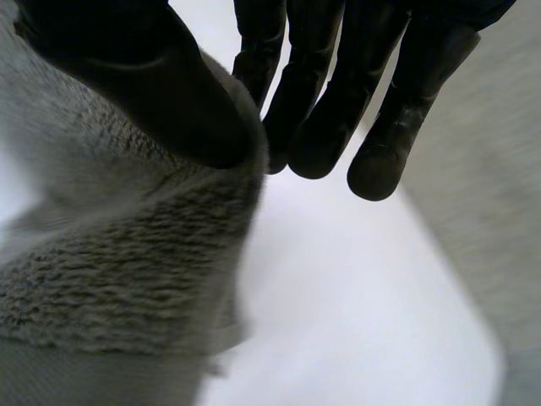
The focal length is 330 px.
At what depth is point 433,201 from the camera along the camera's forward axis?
0.62 m

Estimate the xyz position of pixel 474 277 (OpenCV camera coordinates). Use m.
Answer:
(0.376, 0.139, 0.600)

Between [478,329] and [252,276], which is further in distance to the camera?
[478,329]

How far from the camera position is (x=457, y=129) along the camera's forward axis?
56.6 centimetres

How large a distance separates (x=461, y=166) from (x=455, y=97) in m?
0.12

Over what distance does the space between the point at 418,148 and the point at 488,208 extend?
15.5cm

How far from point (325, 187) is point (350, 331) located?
22.0 centimetres

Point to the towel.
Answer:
(128, 255)

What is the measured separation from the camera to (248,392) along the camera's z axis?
0.39 metres

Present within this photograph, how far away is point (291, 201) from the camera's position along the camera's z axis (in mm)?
501

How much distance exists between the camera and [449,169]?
0.59m

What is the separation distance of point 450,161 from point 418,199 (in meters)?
0.09

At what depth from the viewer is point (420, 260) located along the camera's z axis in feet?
1.96

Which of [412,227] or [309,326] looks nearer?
[309,326]

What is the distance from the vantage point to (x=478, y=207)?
1.871ft

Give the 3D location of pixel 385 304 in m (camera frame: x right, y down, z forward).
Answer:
(0.188, 0.167, 0.529)

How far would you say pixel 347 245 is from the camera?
527mm
